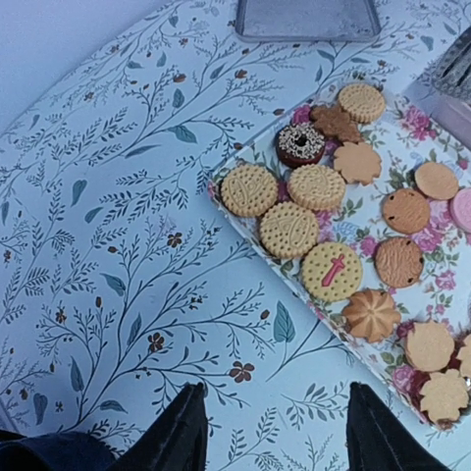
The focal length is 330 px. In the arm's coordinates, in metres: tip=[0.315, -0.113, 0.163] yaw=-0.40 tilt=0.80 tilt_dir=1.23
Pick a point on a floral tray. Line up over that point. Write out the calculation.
Floral tray: pixel (465, 264)
Spot straight below the gripper: (289, 370)
Error right in the image ~ 0.153 m
Error up in the image ~ 0.079 m
Image right, in the arm's axes = (cos(yaw), sin(yaw)) = (cos(-0.40), sin(-0.40)) = (0.921, -0.389)
Image up, in the arm's axes = (-sin(yaw), cos(yaw)) = (0.389, 0.921)
Move = error right * image right + error up * image up = 0.153 * (0.921, -0.389) + 0.079 * (0.389, 0.921) = (0.172, 0.013) m
Goal = tip + move = (0.315, -0.113) + (0.172, 0.013) = (0.487, -0.100) m
Distance to move = sqrt(0.172**2 + 0.013**2) = 0.172 m
Lined up before the move (within 0.02 m)? 0.172 >= 0.02, so no
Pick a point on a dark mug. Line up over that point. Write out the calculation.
Dark mug: pixel (70, 450)
Spot straight below the gripper: (289, 370)
Error right in the image ~ -0.161 m
Error up in the image ~ -0.076 m
Image right, in the arm's axes = (cos(yaw), sin(yaw)) = (cos(-0.40), sin(-0.40)) = (0.921, -0.389)
Image up, in the arm's axes = (-sin(yaw), cos(yaw)) = (0.389, 0.921)
Move = error right * image right + error up * image up = -0.161 * (0.921, -0.389) + (-0.076) * (0.389, 0.921) = (-0.178, -0.007) m
Goal = tip + move = (0.315, -0.113) + (-0.178, -0.007) = (0.137, -0.120) m
Distance to move = sqrt((-0.178)**2 + (-0.007)**2) = 0.178 m
Lined up before the move (within 0.02 m)? 0.178 >= 0.02, so no
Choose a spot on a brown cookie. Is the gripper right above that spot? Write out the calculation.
Brown cookie: pixel (406, 211)
Spot straight below the gripper: (289, 370)
Error right in the image ~ 0.102 m
Error up in the image ~ 0.127 m
Image right, in the arm's axes = (cos(yaw), sin(yaw)) = (cos(-0.40), sin(-0.40)) = (0.921, -0.389)
Image up, in the arm's axes = (-sin(yaw), cos(yaw)) = (0.389, 0.921)
Move = error right * image right + error up * image up = 0.102 * (0.921, -0.389) + 0.127 * (0.389, 0.921) = (0.143, 0.077) m
Goal = tip + move = (0.315, -0.113) + (0.143, 0.077) = (0.458, -0.036) m
Distance to move = sqrt(0.143**2 + 0.077**2) = 0.162 m
Lined up (within 0.02 m)? 0.162 >= 0.02, so no
